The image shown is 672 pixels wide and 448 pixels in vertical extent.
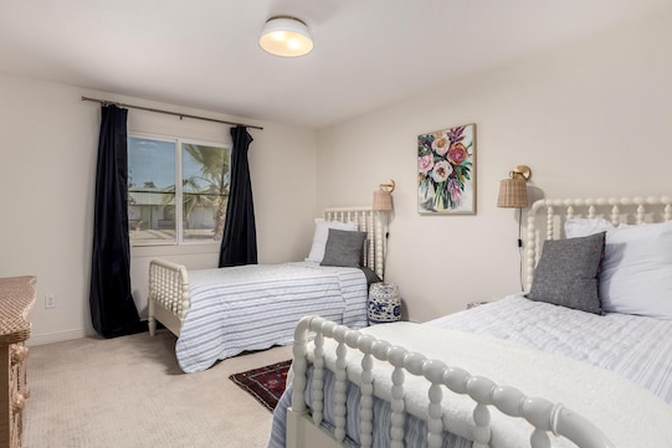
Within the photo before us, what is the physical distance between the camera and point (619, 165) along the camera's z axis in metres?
2.31

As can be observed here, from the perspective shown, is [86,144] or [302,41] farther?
[86,144]

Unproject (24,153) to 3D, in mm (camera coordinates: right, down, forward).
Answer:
(-2612, -592, 3256)

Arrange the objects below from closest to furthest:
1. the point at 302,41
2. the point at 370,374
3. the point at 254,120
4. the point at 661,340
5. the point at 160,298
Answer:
the point at 370,374 → the point at 661,340 → the point at 302,41 → the point at 160,298 → the point at 254,120

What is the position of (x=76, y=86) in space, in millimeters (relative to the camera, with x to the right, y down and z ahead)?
(-2315, -1229, 3466)

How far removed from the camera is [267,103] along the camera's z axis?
12.8 ft

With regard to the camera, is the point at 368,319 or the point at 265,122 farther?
the point at 265,122

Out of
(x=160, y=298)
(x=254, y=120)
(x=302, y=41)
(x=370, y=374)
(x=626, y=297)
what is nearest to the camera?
(x=370, y=374)

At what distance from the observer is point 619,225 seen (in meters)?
2.21

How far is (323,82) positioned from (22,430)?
3.02 metres

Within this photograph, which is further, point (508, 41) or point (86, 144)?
point (86, 144)

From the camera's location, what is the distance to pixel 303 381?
141 centimetres

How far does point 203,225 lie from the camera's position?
13.9ft

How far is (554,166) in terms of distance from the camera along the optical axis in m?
2.61

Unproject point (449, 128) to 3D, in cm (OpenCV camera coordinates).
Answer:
(98, -83, 330)

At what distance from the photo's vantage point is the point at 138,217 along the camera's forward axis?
3852 mm

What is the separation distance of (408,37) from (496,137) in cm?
106

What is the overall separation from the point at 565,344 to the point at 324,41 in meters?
2.21

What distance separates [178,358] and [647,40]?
3586mm

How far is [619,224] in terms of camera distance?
7.37 feet

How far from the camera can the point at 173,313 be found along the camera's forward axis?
9.84 feet

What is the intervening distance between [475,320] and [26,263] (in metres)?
3.59

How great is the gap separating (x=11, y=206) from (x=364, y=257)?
125 inches
